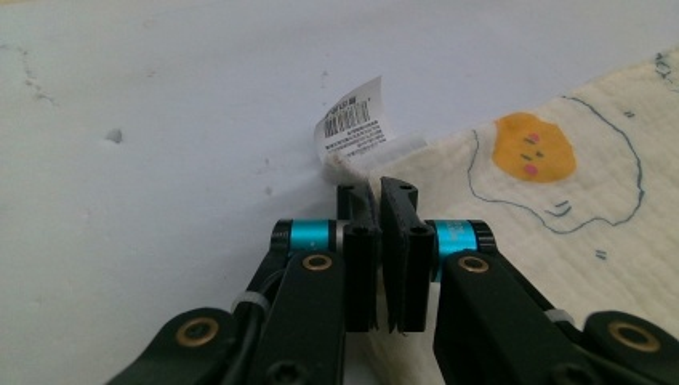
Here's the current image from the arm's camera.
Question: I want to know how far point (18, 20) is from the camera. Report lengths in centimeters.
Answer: Approximately 15.1 centimeters

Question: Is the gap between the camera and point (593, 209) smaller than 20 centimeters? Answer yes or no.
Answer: Yes

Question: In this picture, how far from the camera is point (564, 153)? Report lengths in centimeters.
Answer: Approximately 14.6 centimeters

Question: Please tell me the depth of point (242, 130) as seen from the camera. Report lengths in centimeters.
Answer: Approximately 13.3 centimeters

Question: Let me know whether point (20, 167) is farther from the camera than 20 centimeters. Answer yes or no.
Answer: No

